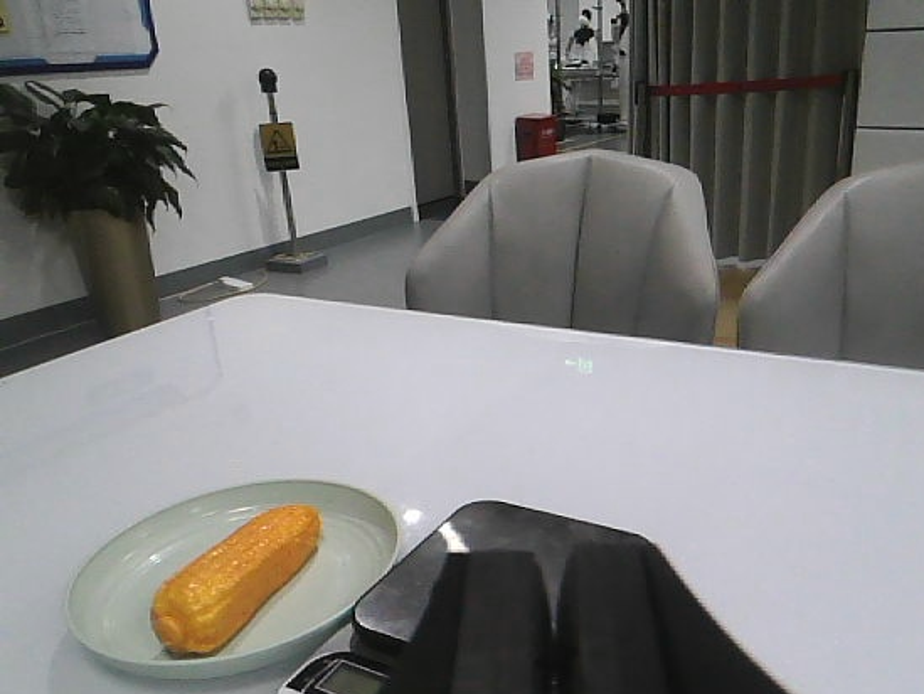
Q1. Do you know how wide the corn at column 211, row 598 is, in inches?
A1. 1.7 inches

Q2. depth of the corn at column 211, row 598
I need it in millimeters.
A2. 463 millimeters

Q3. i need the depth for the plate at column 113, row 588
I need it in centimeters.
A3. 52.2 centimeters

